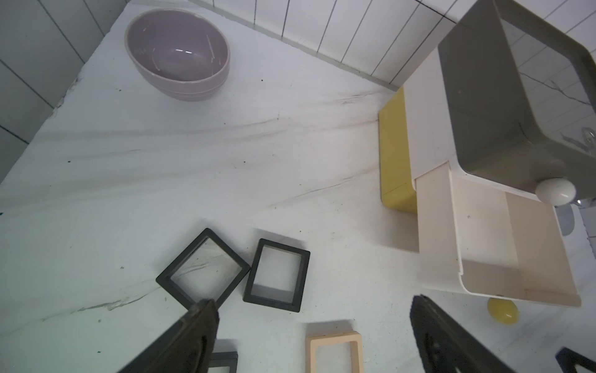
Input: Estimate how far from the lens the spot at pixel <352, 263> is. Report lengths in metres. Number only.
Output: 0.311
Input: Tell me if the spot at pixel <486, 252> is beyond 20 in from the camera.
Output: No.
